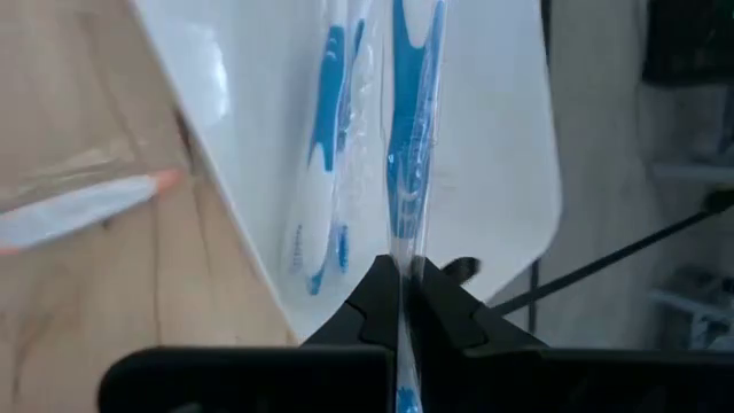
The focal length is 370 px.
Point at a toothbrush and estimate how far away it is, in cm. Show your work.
Position in the image: (41, 221)
Endpoints: (81, 189), (93, 222)
Size in pixels = √((93 − 81)² + (222 − 189)²) = 35 px
Physical size ≈ 1.4 cm
Distance = focal length × physical size ÷ size in pixels = 370 × 1.4 ÷ 35 = 14.8 cm
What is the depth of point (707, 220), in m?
2.981
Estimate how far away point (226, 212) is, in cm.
17.7
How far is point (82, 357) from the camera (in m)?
0.155
